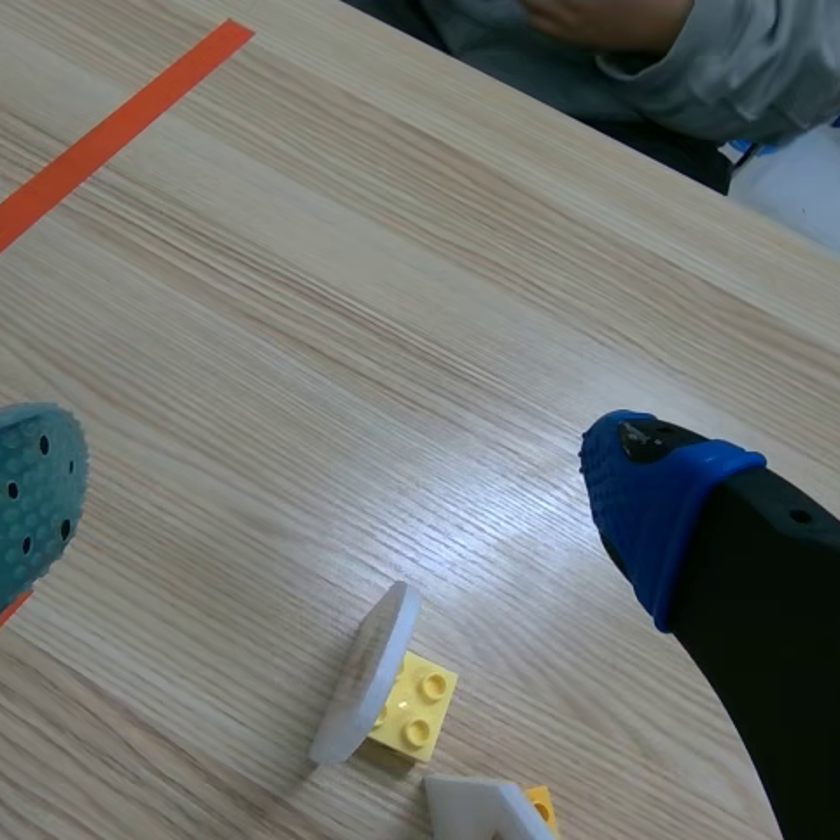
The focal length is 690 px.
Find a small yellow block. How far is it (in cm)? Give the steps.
Position in the image: (408, 725)
Endpoints: (397, 750), (436, 665)
Apparent span = √((436 − 397)² + (750 − 665)²) = 94 px
Actual span ≈ 3.0 cm
Distance = focal length × actual span / apparent span = 690 × 3.0 / 94 = 22.0 cm
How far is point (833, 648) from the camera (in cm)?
7.2
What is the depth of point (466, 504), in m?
0.300
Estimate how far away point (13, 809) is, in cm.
22.3
